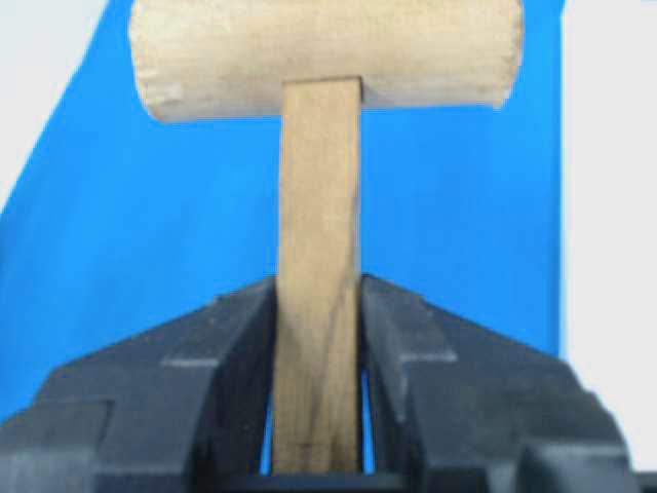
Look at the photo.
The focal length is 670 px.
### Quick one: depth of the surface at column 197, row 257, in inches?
13 in

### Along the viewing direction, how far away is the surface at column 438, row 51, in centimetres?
15 cm

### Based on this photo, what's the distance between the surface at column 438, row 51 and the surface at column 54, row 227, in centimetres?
27 cm

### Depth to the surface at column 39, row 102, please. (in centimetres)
40 cm

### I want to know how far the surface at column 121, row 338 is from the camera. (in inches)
12 in

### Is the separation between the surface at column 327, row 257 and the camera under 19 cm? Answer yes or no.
Yes

